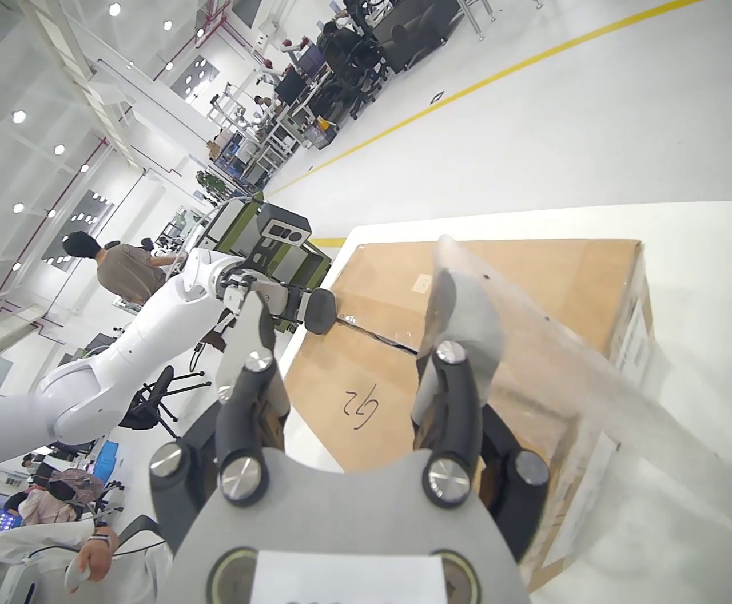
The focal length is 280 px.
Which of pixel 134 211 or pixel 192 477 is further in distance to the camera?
pixel 134 211

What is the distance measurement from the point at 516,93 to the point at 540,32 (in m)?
0.674

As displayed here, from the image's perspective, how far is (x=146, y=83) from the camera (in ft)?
13.892

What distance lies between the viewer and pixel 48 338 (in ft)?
15.232

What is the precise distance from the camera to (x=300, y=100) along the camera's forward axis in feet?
13.580

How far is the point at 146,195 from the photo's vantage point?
17.588ft

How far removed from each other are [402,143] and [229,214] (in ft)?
5.579

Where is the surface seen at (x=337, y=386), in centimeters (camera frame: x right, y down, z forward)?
(-1.6, 10.4, 30.3)

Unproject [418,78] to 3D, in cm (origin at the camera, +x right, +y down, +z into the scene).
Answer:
(79.0, -248.1, 304.4)

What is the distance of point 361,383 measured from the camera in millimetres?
280

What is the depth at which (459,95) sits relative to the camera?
217.0 centimetres

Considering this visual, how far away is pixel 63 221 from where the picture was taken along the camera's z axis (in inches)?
193.60

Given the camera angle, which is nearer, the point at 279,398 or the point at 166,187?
the point at 279,398

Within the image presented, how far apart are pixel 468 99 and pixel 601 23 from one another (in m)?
0.899

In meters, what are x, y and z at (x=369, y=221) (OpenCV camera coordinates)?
(0.143, -0.578, 2.233)

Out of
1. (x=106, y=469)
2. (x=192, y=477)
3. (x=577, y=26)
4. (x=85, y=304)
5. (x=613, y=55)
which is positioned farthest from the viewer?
(x=85, y=304)

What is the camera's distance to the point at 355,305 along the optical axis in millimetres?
349

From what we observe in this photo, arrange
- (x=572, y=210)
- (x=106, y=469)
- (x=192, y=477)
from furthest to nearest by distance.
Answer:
(x=106, y=469) → (x=572, y=210) → (x=192, y=477)

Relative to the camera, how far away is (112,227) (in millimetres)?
5168

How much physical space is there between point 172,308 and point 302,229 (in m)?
0.237

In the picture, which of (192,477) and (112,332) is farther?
(112,332)

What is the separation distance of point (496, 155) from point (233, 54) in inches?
255.55

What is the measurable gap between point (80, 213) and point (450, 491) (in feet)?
24.188
